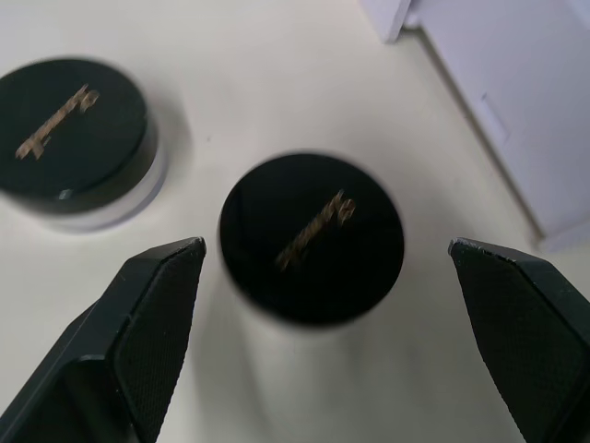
Is the camera more than 61 millimeters away from the spot at x=205, y=129? Answer yes or no.
=> Yes
Estimate the depth separation of the spot at x=491, y=183 relative to the spot at x=265, y=180.
=> Roughly 32 millimeters farther from the camera.
how far is the spot at x=205, y=129 from the spot at x=120, y=209 in real life
=> That's roughly 42 millimeters.
From where this photo was taken, how far away is the spot at x=81, y=226?
=> 112 millimeters or so.
I want to know how far the spot at x=120, y=209 is from the camera.
=> About 113 millimeters from the camera.
